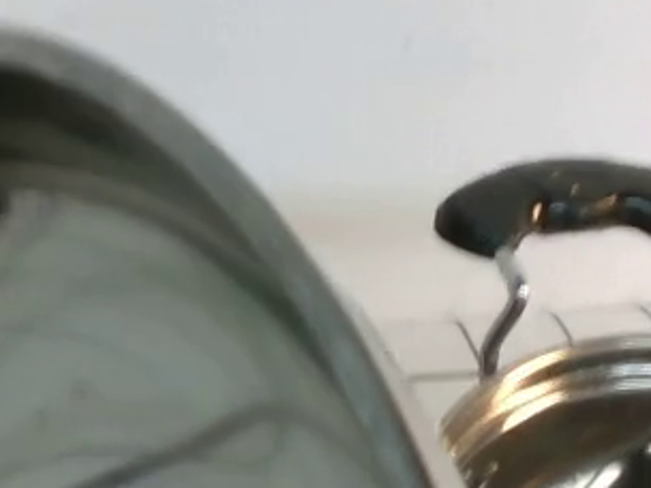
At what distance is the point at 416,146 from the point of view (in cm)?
46.4

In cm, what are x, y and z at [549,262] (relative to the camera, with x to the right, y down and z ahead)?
(9.4, 0.8, 56.0)

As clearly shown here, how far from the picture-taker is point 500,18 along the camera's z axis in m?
0.43

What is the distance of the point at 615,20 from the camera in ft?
1.48

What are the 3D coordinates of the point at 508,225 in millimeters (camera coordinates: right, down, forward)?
(54, -5, 391)

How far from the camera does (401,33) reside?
42.2 cm

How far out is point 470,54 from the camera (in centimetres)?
43.9

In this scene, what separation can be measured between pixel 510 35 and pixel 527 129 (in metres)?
0.05

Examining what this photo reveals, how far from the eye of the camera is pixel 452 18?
0.42m

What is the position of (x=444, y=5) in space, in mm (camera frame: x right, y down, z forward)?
(37, -74, 420)

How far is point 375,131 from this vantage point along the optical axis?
45.1cm

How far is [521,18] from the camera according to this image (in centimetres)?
43.4

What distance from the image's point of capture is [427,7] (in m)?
0.42
